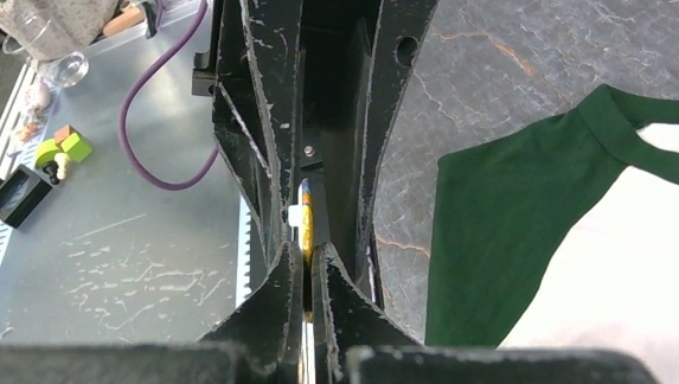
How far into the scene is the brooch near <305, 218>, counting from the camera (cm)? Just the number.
14.5
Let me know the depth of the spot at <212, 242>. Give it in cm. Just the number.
50.1
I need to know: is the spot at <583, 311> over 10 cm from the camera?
yep
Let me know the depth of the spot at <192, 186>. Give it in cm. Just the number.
55.4
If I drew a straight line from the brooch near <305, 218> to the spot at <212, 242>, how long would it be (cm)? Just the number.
37.6
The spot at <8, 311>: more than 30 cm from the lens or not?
yep
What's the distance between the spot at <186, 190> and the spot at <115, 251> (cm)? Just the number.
10.1
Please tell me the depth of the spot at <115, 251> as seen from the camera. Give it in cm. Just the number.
54.2
